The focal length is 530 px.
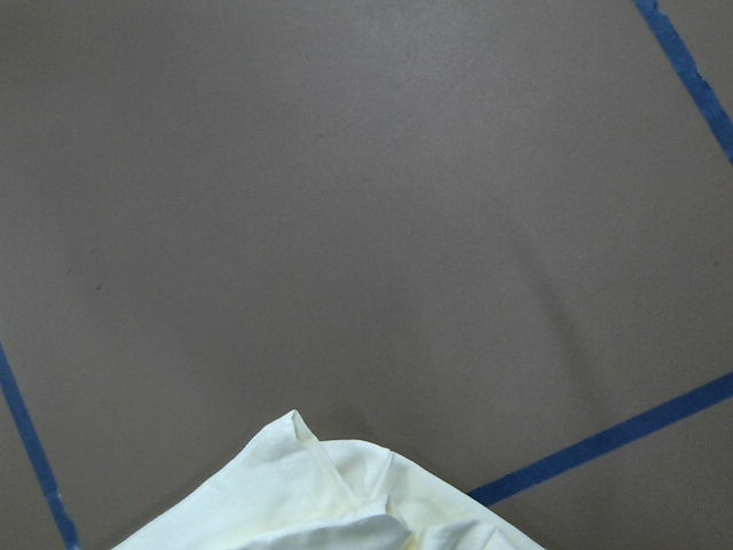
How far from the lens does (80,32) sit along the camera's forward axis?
310 millimetres

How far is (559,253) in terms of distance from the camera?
26.0cm

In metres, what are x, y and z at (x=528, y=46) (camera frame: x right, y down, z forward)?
(0.082, -0.115, 0.269)

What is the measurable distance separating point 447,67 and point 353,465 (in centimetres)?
20.8

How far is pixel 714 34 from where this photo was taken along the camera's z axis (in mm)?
255

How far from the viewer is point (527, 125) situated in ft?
0.875

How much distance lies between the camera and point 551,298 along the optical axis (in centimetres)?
25.9

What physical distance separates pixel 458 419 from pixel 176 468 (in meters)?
0.151

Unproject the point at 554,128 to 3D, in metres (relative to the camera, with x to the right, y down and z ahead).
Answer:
(0.093, -0.072, 0.264)

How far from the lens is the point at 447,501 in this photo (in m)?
0.250

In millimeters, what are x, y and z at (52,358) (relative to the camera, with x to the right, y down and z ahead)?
(-178, 48, 298)

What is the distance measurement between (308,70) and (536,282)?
0.537ft

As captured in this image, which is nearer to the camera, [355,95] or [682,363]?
[682,363]

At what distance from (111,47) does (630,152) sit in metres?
0.290

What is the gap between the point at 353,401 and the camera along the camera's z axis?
26.9cm

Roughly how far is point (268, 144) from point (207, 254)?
0.068m

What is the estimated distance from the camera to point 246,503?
0.269m

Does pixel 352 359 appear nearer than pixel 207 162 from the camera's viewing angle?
Yes

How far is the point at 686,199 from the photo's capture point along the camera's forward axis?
0.253 meters

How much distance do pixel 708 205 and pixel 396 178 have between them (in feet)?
0.491

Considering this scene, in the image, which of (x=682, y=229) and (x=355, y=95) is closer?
(x=682, y=229)
